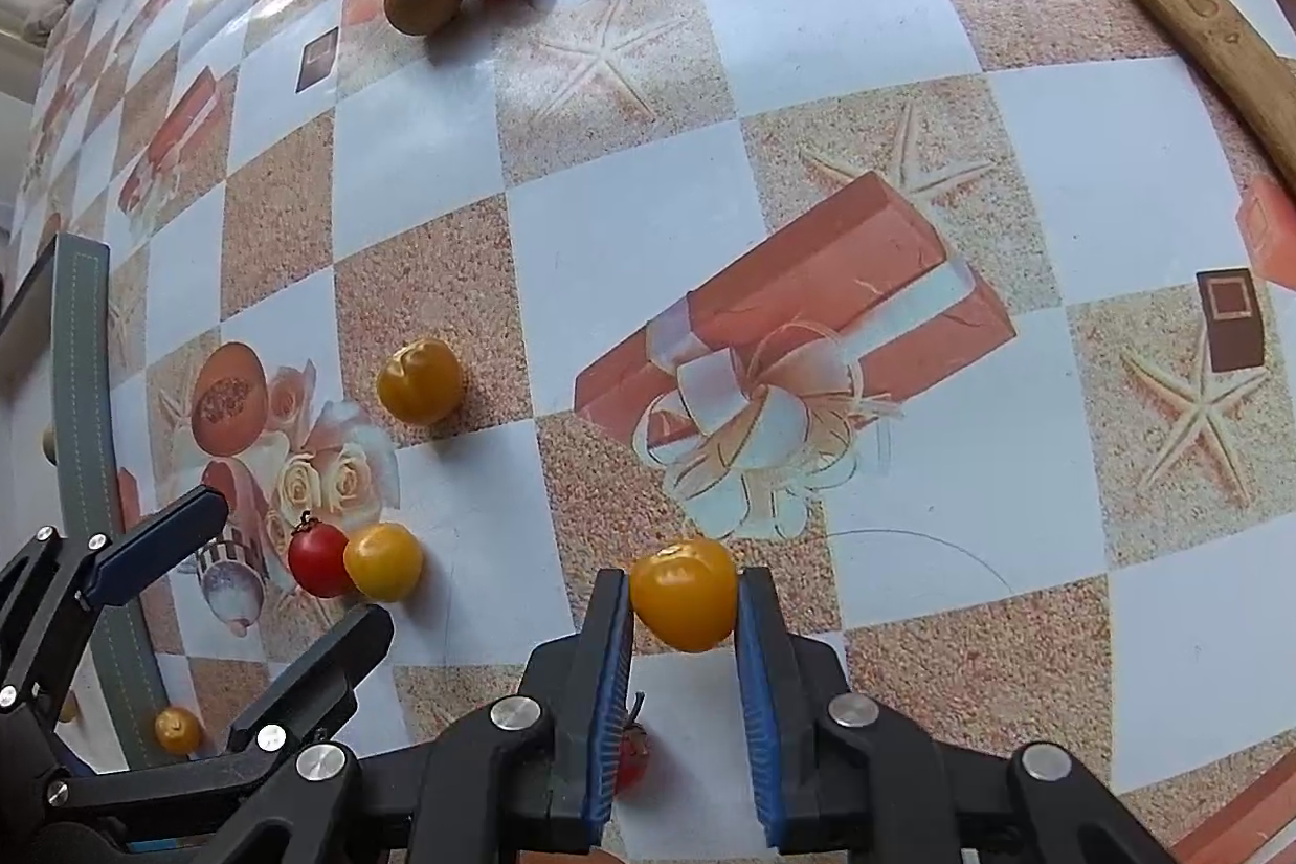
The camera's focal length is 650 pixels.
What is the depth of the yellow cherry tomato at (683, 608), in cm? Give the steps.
Real span ≈ 2.1 cm
Opposite edges: (683, 540), (683, 650)
Apparent span = 650 − 540 = 110 px
Depth = focal length × real span / apparent span = 650 × 2.1 / 110 = 12.4 cm
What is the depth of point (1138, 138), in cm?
12.3
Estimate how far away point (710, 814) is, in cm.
14.8
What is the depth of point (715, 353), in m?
0.15
